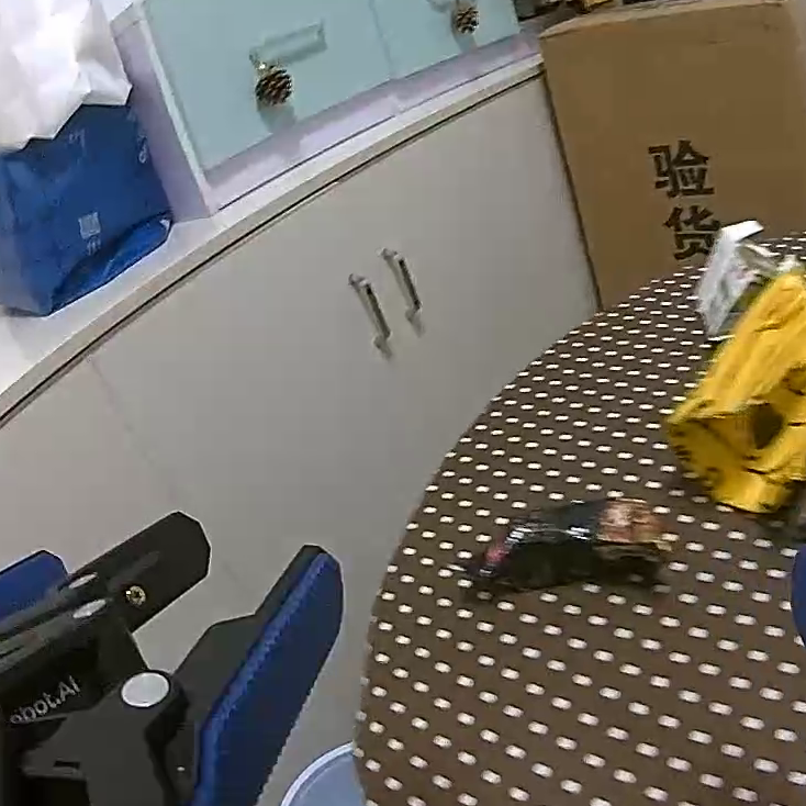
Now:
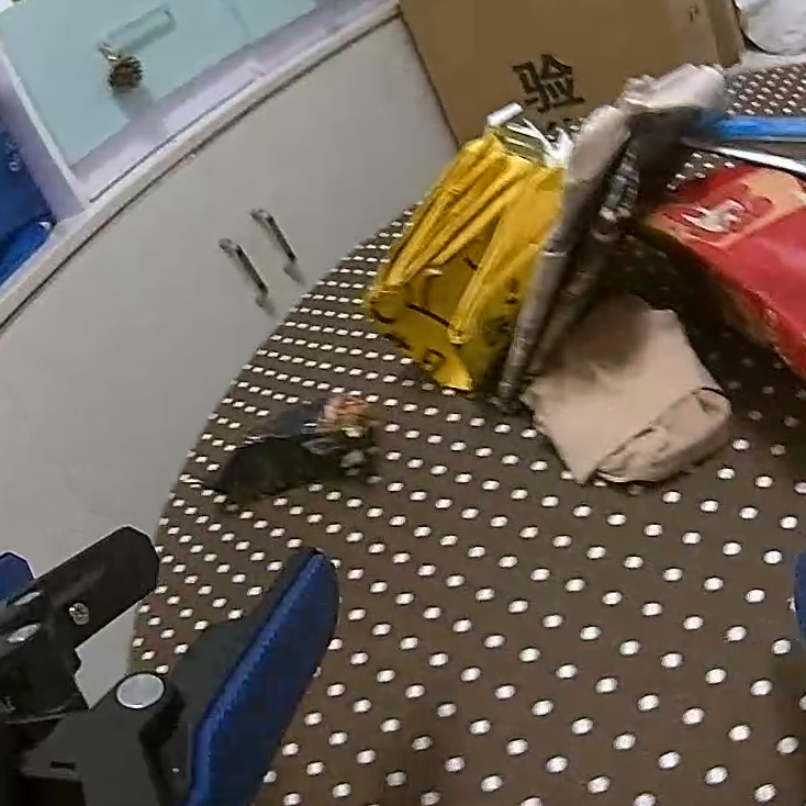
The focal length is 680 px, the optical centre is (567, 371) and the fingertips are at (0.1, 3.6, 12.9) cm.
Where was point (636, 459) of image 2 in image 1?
out of view
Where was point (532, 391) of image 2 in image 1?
out of view
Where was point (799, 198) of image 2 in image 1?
out of view
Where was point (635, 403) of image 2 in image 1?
out of view
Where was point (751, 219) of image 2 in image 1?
out of view
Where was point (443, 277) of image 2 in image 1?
[759, 407]
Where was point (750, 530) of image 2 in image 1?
out of view
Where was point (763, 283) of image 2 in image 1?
out of view
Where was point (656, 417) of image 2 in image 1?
out of view
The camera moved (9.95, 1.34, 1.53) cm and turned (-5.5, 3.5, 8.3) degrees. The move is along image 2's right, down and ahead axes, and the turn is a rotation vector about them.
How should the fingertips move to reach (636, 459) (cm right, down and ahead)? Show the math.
In image 1: out of view, so can't triangulate
Depth: about 19.1 cm
Right of the camera = (x - centre x) * depth / focal length = (636 - 567) * 19.1 / 680 = 1.9 cm
Down from the camera = (y - centre y) * depth / focal length = (459 - 371) * 19.1 / 680 = 2.5 cm
From the fingertips = (right, down, depth) - fingertips = (1.9, 2.5, 19.1) - (0.1, 3.6, 12.9) = (1.8, -1.1, 6.2) cm
Would the fingertips close on that exact spot? no
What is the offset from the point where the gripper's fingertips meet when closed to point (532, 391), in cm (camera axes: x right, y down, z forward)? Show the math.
In image 1: out of view, so can't triangulate
Depth: about 22.0 cm
Right of the camera = (x - centre x) * depth / focal length = (532 - 567) * 22.0 / 680 = -1.1 cm
Down from the camera = (y - centre y) * depth / focal length = (391 - 371) * 22.0 / 680 = 0.6 cm
From the fingertips = (right, down, depth) - fingertips = (-1.1, 0.6, 22.0) - (0.1, 3.6, 12.9) = (-1.2, -3.0, 9.1) cm
Would the fingertips close on that exact spot? no
